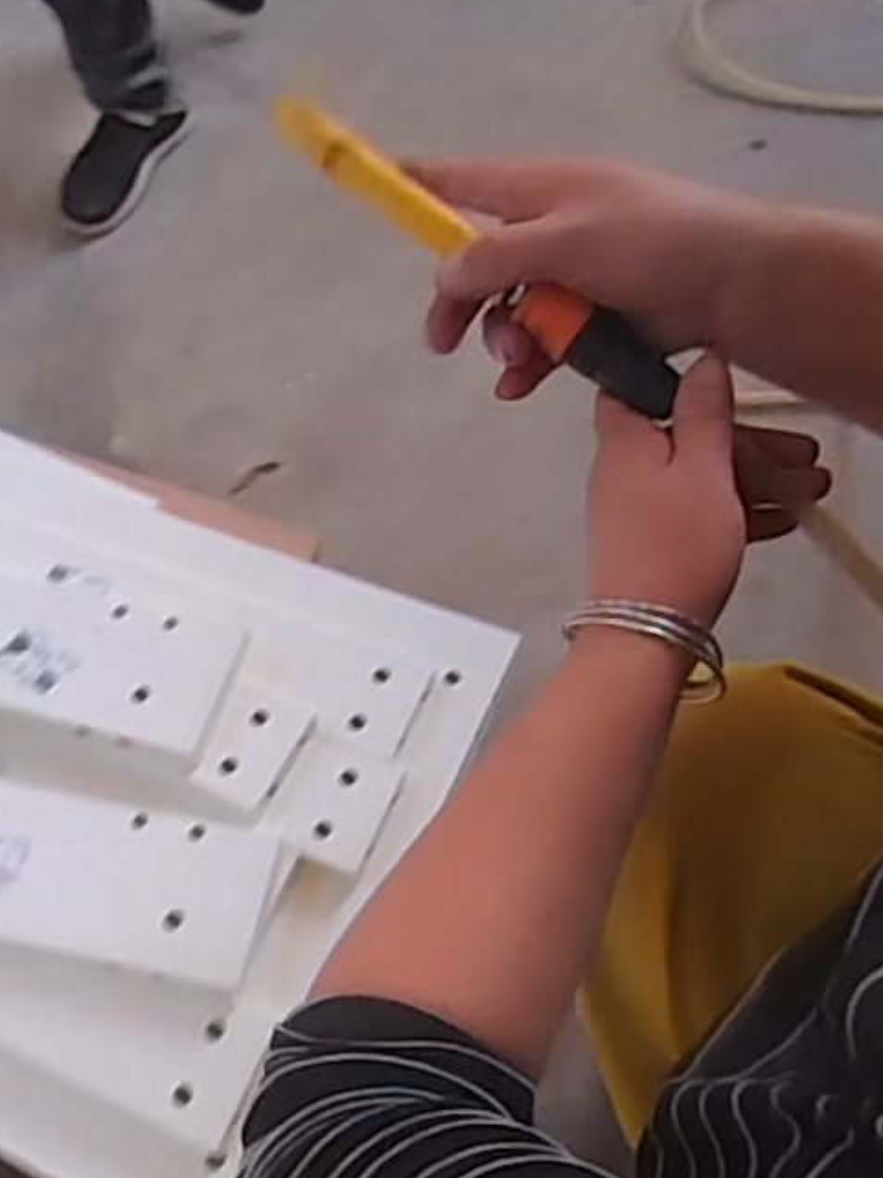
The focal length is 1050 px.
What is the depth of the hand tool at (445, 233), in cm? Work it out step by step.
Opposite edges: (274, 117), (676, 399)
Physical size parallel to the image plane ≈ 19.4 cm
Size in the image = √((676 - 274)² + (399 - 117)²) = 491 px
Depth = focal length × physical size / size in the image = 1050 × 19.4 / 491 = 41.5 cm
